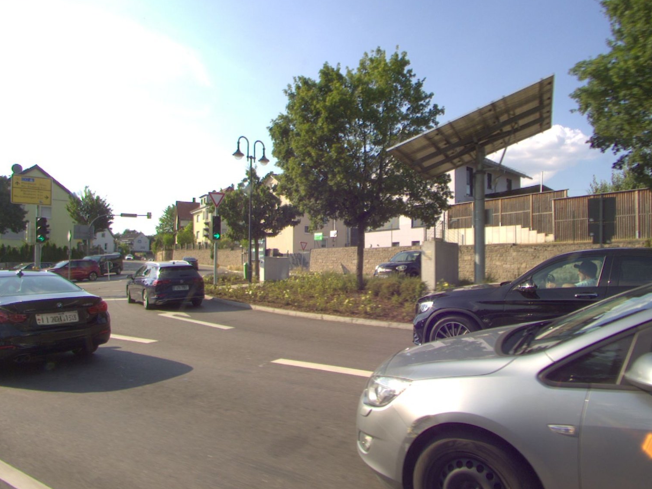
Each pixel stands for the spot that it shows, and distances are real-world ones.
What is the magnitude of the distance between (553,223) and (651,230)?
4863 mm

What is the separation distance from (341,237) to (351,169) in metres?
42.3

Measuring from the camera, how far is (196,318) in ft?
37.0

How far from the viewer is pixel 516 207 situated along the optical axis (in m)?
27.3

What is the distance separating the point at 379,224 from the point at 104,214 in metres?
45.5

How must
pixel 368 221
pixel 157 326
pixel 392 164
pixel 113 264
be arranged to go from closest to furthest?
pixel 157 326
pixel 368 221
pixel 392 164
pixel 113 264

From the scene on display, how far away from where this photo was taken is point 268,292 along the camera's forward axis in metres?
15.6

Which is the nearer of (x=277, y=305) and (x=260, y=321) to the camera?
(x=260, y=321)

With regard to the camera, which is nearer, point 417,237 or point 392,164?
point 392,164

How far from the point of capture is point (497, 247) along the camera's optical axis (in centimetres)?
2513

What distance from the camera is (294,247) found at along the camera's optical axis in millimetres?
49997

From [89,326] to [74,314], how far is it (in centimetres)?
24

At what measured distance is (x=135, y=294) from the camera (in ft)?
48.2

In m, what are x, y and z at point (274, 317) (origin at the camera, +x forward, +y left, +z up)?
(11.35, 1.36, -1.87)

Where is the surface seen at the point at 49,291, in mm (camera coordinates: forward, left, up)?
(6293, 3985, -658)

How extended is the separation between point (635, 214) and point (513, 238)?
6.82m

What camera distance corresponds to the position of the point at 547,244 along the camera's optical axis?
23.3 meters

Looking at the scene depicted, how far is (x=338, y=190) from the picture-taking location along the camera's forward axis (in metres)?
13.1

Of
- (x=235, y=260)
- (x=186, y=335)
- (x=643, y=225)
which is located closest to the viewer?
(x=186, y=335)

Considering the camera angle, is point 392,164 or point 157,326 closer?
point 157,326

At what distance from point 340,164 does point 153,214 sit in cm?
4257

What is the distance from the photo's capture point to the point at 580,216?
23.6 metres

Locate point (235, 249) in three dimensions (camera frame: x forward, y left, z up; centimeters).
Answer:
(5587, 1175, -62)
